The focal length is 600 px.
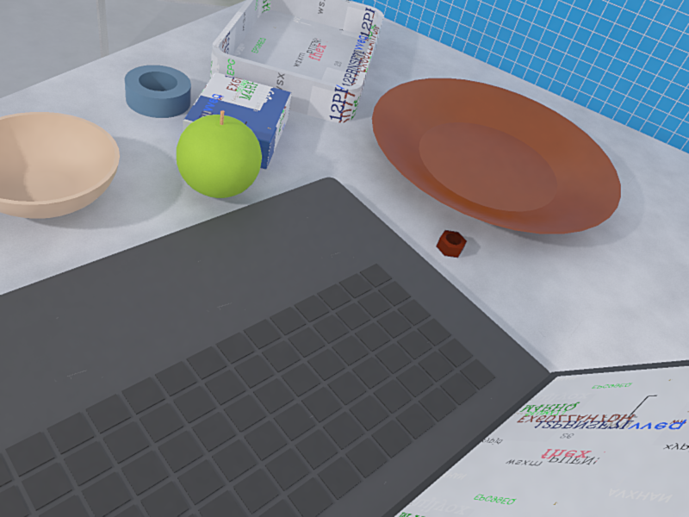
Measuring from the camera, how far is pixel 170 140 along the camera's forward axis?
49.0 cm

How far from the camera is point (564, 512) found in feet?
0.751

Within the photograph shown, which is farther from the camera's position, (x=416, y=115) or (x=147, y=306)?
(x=416, y=115)

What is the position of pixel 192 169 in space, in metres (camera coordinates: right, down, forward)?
(-0.106, -0.062, 0.417)

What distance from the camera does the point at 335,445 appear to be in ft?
1.037

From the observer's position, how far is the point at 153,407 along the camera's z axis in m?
0.311

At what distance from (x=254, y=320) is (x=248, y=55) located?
0.348 meters

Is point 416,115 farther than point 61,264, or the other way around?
point 416,115

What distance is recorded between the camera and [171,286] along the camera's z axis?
0.369 m

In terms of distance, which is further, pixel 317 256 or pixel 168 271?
pixel 317 256

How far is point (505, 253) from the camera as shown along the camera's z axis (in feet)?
1.559

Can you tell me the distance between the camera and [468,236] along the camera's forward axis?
481 mm

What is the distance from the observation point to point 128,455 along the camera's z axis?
0.290m

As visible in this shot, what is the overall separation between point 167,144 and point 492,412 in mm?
323

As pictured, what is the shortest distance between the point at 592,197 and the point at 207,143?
33.5 cm

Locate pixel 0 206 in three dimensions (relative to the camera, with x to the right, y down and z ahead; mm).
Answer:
(-210, -32, 365)

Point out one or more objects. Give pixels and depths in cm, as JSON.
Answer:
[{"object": "plate", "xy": [496, 155], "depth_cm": 56.8}, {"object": "nut", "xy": [451, 244], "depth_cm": 45.4}, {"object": "tray", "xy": [302, 49], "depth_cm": 64.1}]

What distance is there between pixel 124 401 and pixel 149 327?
50mm
